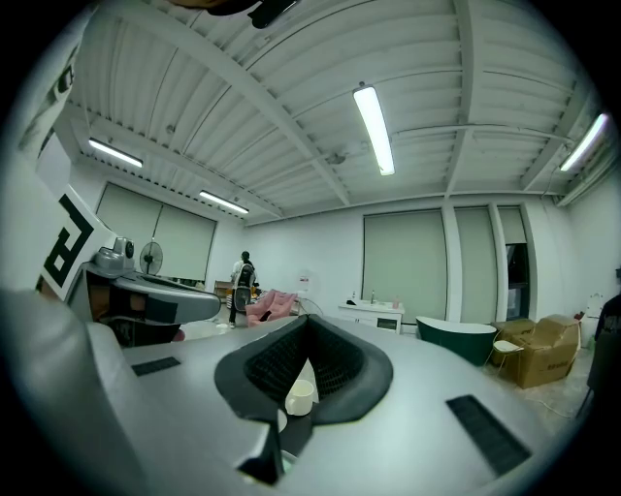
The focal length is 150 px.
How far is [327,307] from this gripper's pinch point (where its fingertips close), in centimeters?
302.2

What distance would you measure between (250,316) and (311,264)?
5.531ft

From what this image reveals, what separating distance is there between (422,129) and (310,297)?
3300 millimetres

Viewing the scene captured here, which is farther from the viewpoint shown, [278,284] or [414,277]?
[278,284]

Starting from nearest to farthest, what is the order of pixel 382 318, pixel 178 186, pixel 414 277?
pixel 382 318 → pixel 414 277 → pixel 178 186

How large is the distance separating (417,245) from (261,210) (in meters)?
3.99

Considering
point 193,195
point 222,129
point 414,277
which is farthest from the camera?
point 193,195

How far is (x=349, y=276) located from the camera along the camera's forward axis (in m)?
2.81

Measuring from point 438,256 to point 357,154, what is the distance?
2193 millimetres

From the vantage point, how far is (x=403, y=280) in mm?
2339

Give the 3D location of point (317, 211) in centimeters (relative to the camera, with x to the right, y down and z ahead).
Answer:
(17.0, -76.4, 333.2)

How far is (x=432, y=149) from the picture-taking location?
1425 millimetres

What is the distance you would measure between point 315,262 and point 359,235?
1107 mm

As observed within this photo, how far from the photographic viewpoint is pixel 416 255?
2.31 metres

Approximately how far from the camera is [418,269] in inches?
88.24

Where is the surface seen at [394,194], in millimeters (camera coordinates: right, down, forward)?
(1566, -943, 2438)

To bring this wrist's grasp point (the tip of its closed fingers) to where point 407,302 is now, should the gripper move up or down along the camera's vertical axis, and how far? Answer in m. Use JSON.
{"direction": "down", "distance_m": 0.971}

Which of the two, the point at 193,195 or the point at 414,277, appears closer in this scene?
the point at 414,277

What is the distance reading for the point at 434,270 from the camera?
6.866ft

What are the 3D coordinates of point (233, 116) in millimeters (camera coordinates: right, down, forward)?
(-922, -1536, 1298)

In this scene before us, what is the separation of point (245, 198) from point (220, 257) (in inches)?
94.82

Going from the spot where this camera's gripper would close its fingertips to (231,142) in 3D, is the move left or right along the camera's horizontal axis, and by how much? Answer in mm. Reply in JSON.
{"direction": "left", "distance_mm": 1124}

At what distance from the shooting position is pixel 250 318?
6.721 feet

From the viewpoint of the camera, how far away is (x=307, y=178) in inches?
98.93

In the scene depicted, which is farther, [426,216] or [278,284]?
[278,284]

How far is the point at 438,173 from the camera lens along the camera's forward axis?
70.99 inches

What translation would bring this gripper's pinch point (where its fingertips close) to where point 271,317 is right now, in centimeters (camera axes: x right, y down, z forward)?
(-56.3, 100.6, 186.1)
